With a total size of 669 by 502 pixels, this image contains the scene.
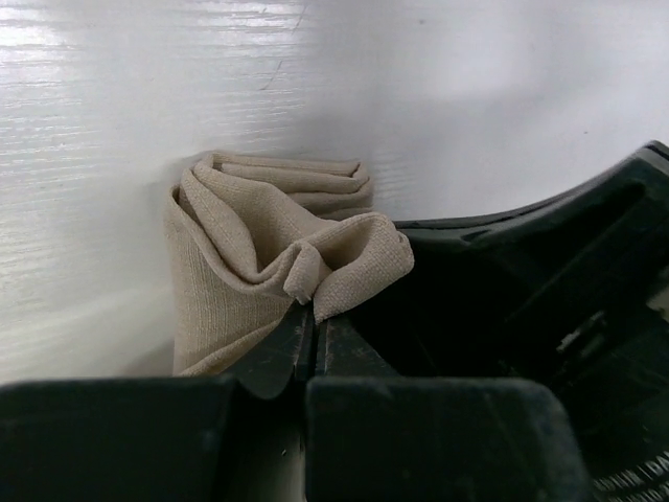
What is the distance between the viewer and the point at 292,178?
155 mm

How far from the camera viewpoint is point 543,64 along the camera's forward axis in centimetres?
19.3

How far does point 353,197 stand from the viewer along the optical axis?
168mm

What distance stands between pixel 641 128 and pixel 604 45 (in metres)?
0.071

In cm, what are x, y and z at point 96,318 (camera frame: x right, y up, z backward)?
(-9.2, -2.3, -15.5)

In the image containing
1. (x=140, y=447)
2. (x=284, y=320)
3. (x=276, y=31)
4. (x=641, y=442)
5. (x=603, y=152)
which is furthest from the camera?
(x=603, y=152)

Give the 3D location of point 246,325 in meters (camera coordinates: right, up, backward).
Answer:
(-0.031, -0.023, -0.140)

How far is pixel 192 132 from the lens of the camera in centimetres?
14.1

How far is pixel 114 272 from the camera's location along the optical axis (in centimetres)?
15.0

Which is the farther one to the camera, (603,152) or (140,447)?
(603,152)

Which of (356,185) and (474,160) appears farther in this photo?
(474,160)

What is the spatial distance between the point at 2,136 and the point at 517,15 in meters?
0.199

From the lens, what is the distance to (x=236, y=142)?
0.490ft

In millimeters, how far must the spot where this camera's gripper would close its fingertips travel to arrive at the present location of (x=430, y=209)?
84

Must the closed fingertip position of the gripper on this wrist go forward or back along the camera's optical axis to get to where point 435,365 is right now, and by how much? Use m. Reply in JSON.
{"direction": "back", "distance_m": 0.027}

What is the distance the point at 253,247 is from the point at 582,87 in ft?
0.631

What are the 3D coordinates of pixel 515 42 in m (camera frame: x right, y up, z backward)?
(0.080, 0.096, -0.181)

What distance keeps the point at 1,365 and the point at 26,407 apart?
0.503 ft

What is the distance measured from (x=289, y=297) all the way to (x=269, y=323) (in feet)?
0.052

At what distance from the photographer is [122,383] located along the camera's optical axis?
34 mm

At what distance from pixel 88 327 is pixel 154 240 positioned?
1.70 inches

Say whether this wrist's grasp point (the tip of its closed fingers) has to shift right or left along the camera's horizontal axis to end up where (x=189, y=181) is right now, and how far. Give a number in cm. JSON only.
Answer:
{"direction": "left", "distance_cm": 4.4}

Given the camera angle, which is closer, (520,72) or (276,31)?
(276,31)

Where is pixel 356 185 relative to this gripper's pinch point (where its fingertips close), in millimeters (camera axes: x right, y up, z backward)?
(14, 45, -17)

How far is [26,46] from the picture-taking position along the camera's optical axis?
11.3 centimetres

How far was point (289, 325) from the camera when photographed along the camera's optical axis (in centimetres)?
10.8

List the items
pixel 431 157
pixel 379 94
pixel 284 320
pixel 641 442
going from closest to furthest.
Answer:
1. pixel 641 442
2. pixel 284 320
3. pixel 379 94
4. pixel 431 157
